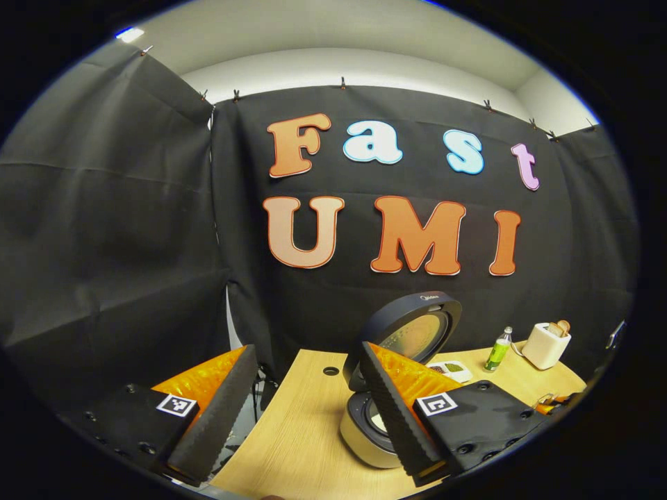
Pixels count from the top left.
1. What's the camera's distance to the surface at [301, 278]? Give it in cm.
89.3 cm or so.
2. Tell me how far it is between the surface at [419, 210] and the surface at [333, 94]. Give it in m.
They're about 0.713 m apart.
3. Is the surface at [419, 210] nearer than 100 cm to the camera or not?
Yes.
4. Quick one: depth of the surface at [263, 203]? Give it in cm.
About 88.2 cm.
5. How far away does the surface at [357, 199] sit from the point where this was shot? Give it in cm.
About 81.8 cm.
